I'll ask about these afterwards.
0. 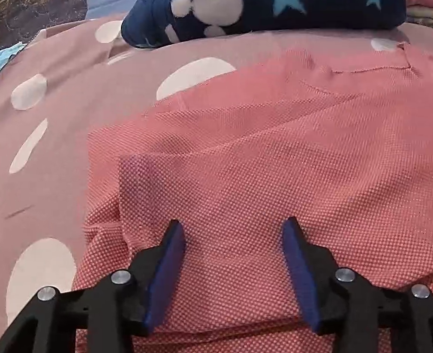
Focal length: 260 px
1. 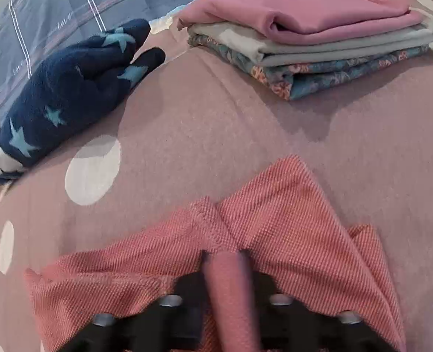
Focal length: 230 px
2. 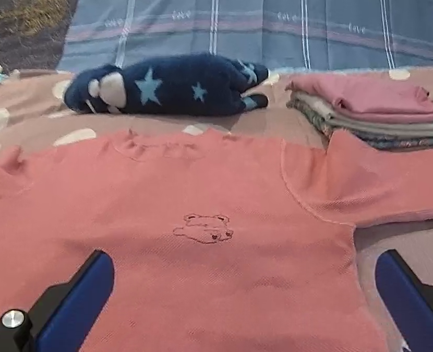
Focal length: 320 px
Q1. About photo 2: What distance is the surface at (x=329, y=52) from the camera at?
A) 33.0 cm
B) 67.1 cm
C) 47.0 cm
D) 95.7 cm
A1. D)

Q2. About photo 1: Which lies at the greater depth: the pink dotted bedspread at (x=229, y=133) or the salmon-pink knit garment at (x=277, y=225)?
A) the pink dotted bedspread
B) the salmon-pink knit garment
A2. A)

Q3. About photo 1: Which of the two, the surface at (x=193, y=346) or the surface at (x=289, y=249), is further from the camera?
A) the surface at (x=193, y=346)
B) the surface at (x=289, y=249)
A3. B)

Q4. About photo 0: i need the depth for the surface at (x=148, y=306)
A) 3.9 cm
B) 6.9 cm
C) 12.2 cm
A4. B)

